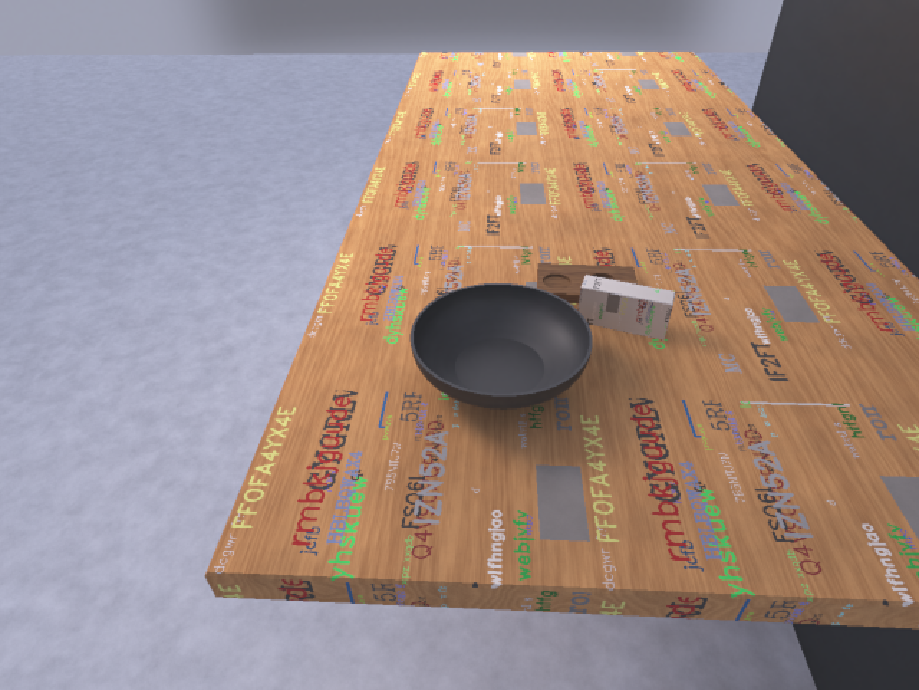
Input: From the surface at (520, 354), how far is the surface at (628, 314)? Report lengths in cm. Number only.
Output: 10.6
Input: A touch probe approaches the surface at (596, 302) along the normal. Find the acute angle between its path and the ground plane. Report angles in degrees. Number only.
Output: 0
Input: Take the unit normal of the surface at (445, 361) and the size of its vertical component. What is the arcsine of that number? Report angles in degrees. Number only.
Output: 65
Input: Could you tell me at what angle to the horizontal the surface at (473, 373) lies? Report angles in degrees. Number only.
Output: 0
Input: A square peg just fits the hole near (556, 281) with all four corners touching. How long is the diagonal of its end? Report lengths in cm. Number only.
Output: 2.8
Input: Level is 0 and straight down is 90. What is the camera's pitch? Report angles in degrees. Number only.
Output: 39
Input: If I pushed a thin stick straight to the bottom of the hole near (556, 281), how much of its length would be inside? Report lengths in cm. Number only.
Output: 0.4
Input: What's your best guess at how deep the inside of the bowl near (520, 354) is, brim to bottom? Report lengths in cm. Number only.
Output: 3.6
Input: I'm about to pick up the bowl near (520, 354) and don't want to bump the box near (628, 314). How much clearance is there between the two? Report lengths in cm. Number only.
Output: 2.8
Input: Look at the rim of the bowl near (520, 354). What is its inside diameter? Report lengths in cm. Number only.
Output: 14.3
